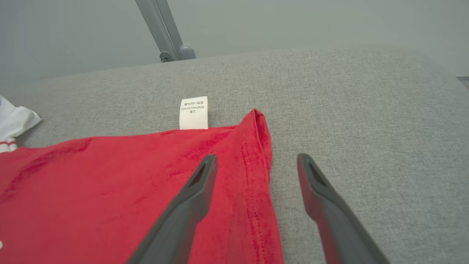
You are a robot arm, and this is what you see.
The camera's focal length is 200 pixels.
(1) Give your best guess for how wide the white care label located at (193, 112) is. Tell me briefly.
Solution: Just about 0.026 meters.
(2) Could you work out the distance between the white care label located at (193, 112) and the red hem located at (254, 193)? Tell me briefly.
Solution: Estimated: 0.098 meters.
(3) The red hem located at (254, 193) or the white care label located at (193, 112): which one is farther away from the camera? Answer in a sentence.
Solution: The white care label lies farther out.
